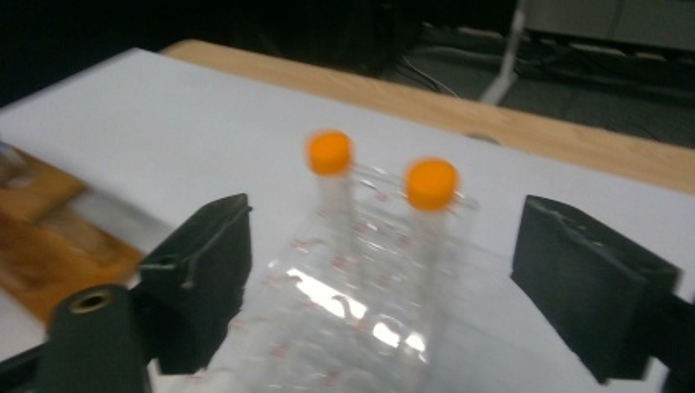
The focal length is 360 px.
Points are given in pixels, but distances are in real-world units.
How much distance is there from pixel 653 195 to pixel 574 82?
158.0cm

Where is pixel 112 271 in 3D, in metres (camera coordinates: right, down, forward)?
(-0.165, 0.053, 0.248)

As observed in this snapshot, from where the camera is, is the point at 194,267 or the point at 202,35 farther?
the point at 202,35

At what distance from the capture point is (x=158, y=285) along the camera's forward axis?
0.063 m

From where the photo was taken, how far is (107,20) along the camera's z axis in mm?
1039

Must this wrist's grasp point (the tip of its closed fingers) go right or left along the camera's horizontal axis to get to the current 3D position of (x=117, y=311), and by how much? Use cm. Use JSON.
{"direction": "left", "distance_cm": 4.6}

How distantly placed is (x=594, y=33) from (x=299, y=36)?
1137 mm

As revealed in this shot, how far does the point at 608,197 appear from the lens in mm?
280

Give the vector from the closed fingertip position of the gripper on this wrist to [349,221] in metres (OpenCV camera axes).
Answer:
(-0.007, 0.007, 0.071)

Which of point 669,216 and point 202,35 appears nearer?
point 669,216

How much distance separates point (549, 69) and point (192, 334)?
1958 millimetres

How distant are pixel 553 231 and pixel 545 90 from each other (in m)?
1.734

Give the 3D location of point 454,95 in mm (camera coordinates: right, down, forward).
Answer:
(471, -438, 1554)

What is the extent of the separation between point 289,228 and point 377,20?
1.498 meters

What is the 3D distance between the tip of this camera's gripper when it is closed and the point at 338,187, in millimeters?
55

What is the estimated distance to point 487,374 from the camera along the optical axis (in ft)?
0.644

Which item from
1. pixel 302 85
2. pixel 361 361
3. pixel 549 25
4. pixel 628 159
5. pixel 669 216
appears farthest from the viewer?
pixel 549 25

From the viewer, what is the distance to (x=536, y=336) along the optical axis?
209mm

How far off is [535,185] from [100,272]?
338 millimetres

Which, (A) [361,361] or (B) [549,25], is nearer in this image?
(A) [361,361]

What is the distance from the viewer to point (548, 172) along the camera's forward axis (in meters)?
0.305

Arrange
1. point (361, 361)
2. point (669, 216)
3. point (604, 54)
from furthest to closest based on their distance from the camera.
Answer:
point (604, 54)
point (669, 216)
point (361, 361)

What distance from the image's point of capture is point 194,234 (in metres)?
0.073

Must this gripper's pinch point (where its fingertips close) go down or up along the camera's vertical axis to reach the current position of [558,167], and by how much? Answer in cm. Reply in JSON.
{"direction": "up", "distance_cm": 3.1}

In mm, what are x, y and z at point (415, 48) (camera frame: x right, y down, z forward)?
(368, -795, 1911)

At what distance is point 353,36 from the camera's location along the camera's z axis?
1.487 meters

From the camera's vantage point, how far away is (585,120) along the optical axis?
4.509ft
